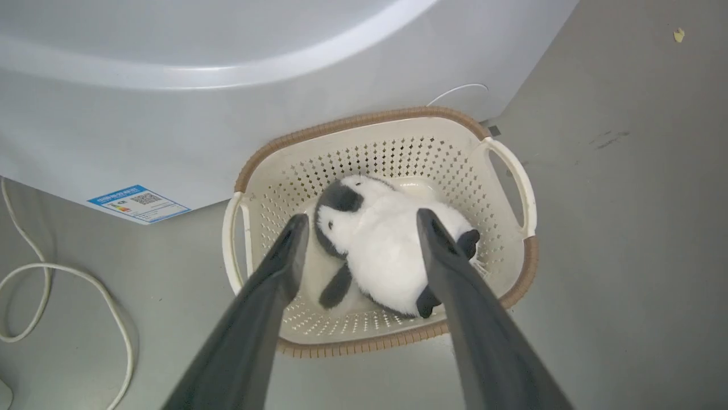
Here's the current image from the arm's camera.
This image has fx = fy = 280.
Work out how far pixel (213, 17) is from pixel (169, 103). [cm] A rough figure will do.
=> 9 centimetres
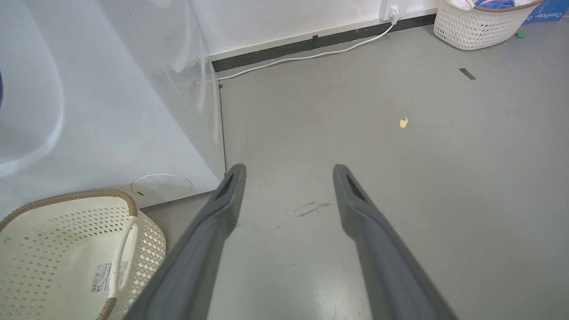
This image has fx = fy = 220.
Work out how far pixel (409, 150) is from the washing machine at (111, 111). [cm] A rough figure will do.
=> 62 centimetres
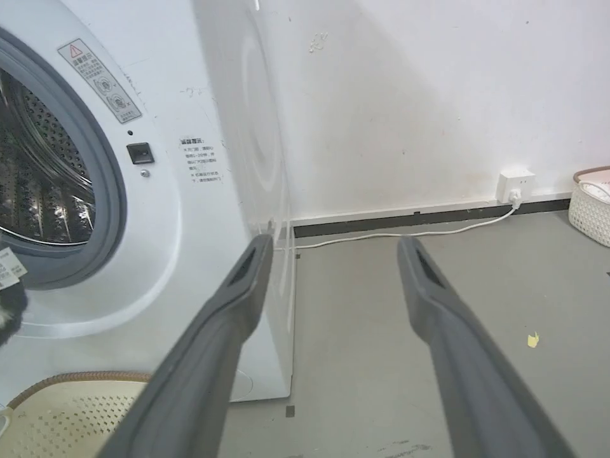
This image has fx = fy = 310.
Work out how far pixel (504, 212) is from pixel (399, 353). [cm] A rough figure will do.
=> 63 centimetres
